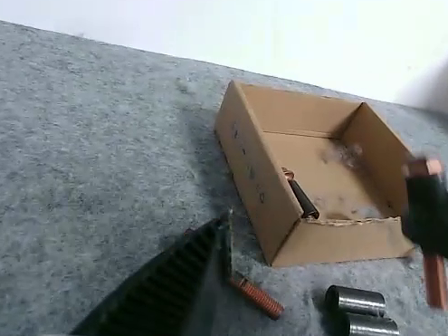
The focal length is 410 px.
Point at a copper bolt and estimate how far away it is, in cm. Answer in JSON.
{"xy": [257, 295], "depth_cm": 23.8}
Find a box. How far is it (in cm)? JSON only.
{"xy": [363, 209], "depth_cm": 34.9}
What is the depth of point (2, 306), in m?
0.191
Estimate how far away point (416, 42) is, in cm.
53.7
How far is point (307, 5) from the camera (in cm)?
46.4
